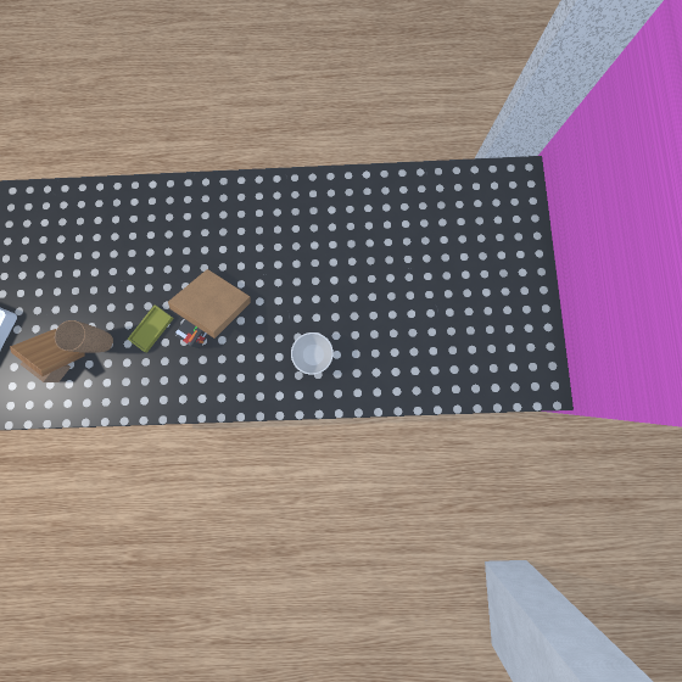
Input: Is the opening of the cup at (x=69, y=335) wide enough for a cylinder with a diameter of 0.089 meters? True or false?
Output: False.
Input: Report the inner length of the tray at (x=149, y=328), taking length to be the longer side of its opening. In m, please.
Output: 0.089
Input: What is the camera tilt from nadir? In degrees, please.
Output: 8
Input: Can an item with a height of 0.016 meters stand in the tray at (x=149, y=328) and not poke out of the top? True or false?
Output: False.
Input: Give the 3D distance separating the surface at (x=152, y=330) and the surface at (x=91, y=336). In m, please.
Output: 0.114
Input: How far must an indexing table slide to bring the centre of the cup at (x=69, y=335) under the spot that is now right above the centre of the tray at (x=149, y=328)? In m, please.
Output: 0.113
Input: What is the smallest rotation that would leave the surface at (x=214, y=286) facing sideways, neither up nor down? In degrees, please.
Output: 64
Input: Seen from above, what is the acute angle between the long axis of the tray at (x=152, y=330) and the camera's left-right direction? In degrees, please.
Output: 55
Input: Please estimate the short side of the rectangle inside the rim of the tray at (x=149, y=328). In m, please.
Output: 0.042
